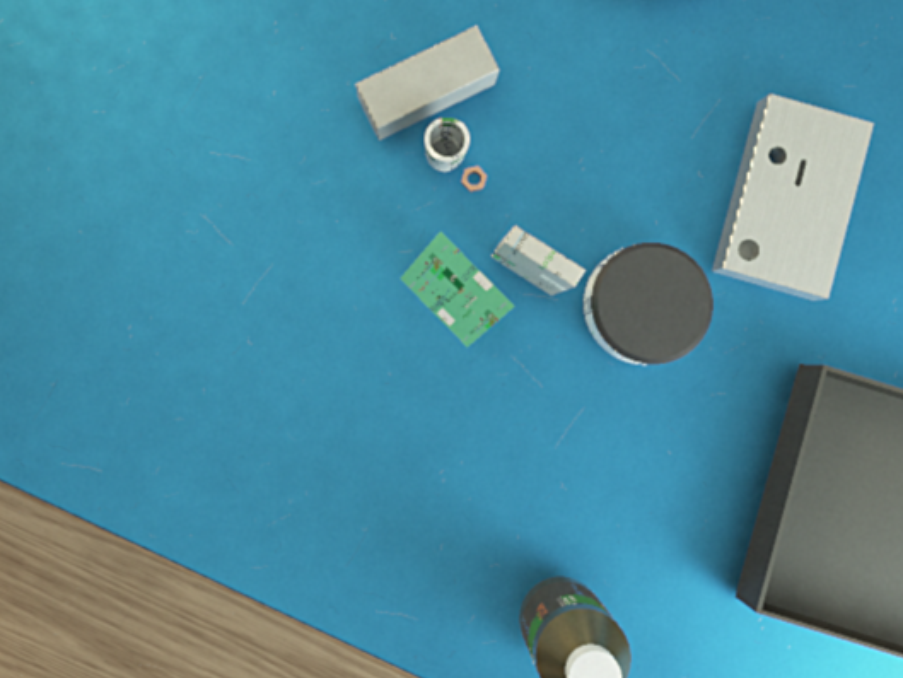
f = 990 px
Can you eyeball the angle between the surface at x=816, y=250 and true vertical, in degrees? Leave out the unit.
90
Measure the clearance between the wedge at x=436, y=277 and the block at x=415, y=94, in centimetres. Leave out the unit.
8.6
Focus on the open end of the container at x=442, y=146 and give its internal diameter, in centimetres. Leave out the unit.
2.5
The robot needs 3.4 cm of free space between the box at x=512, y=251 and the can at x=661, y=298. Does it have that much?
No
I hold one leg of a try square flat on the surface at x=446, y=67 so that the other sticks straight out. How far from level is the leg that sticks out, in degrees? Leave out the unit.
90
